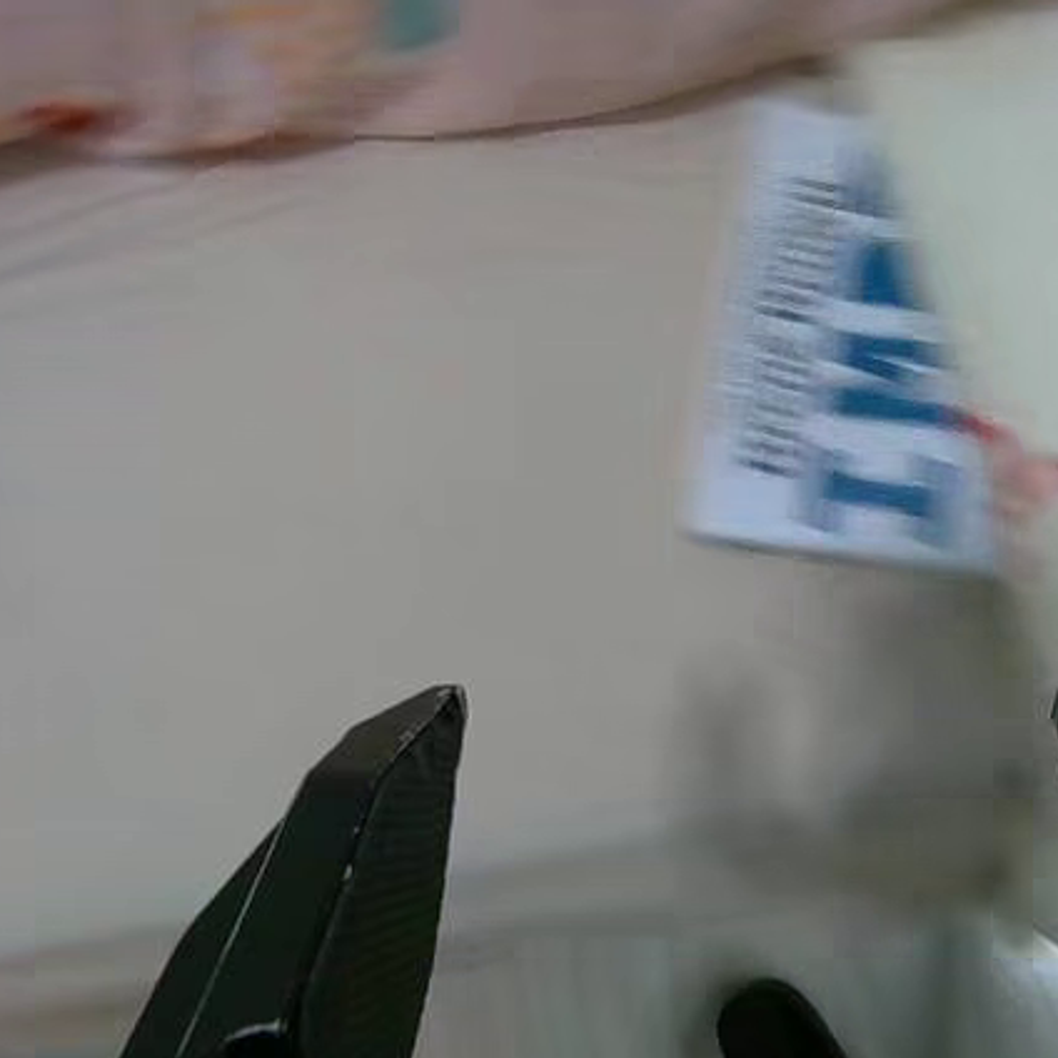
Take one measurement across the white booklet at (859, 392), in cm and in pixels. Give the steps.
Physical size ≈ 12.0 cm
Opposite edges: (840, 558), (887, 166)
Apparent size = √((887 - 840)² + (558 - 166)²) = 395 px
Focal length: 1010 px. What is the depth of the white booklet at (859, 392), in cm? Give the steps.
Depth = focal length · physical size / apparent size = 1010 · 12.0 / 395 = 30.7 cm
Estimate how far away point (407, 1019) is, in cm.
8.7
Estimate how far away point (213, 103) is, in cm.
34.8
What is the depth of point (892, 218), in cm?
29.5
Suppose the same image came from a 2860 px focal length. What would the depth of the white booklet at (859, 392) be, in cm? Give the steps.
Depth = focal length · physical size / apparent size = 2860 · 12.0 / 395 = 86.9 cm
